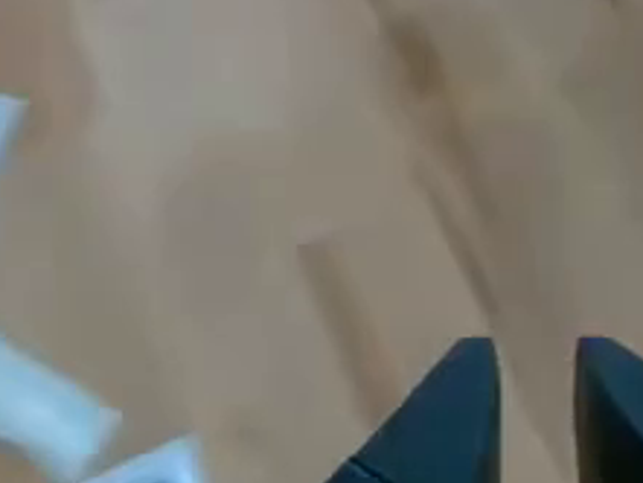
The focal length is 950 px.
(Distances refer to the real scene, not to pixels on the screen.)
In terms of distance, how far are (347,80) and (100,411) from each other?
0.423 ft

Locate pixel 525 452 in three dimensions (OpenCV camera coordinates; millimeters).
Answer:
(55, 57, 252)

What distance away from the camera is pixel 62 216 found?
324 millimetres

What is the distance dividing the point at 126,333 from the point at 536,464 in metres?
0.130

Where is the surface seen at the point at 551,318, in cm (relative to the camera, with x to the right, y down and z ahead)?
(6.6, 2.2, 26.4)

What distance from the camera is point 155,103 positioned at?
0.333 metres

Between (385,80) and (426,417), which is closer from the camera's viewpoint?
(426,417)

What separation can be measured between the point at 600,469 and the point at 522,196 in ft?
0.653

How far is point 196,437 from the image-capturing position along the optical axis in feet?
0.921

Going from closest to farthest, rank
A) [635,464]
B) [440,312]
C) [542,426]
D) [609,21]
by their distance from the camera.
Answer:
[635,464]
[542,426]
[440,312]
[609,21]

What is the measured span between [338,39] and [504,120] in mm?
67

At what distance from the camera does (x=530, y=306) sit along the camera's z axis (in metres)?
0.268

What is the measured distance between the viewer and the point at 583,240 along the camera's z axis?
271 mm

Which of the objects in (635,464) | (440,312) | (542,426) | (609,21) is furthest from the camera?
(609,21)

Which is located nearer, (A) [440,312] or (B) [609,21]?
(A) [440,312]

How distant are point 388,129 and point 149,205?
81 mm

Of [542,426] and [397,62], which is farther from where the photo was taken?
[397,62]

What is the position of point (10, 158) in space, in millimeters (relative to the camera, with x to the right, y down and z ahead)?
(-103, -28, 340)

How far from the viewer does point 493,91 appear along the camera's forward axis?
0.299m

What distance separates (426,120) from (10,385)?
0.151 metres

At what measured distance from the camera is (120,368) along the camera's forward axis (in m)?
0.297

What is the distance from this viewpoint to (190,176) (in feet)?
1.041

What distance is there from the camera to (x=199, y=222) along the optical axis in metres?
0.310
